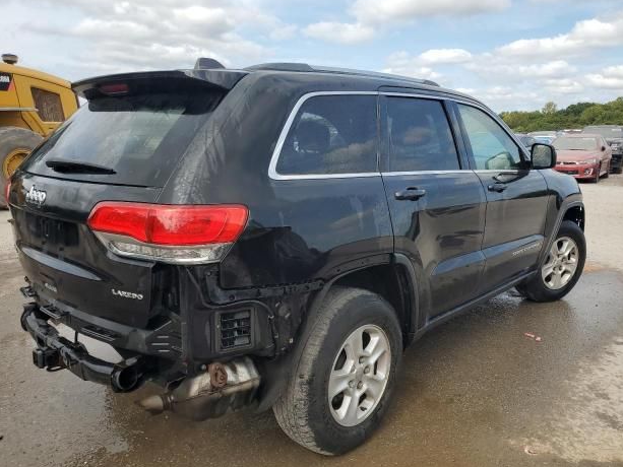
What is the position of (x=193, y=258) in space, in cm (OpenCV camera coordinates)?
(-46, 10, 204)

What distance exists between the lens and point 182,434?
112 inches

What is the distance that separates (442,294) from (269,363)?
4.54 feet

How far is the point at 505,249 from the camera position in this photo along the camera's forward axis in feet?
12.7

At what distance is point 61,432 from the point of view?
2.84 meters

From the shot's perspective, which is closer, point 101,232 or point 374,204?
point 101,232

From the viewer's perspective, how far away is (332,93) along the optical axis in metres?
2.68

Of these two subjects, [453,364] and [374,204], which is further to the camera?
[453,364]

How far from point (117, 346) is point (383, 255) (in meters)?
1.33

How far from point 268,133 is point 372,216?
0.68m

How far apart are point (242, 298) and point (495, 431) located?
1711 mm

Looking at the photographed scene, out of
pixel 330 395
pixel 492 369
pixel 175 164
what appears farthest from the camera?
pixel 492 369

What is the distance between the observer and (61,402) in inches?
124

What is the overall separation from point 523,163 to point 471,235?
1.09 meters

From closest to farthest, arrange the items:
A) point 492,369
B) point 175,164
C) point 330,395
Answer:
point 175,164 < point 330,395 < point 492,369

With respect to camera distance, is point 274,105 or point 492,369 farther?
point 492,369

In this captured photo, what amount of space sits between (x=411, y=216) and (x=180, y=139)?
51.7 inches

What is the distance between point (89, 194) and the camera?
2258 millimetres

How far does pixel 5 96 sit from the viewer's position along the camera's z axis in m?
9.67

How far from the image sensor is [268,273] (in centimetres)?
219

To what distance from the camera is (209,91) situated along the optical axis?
2.34 m

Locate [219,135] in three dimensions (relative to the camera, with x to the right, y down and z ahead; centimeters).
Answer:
(-38, -41, 219)

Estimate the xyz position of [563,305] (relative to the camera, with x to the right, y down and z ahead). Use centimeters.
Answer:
(238, 68, 501)
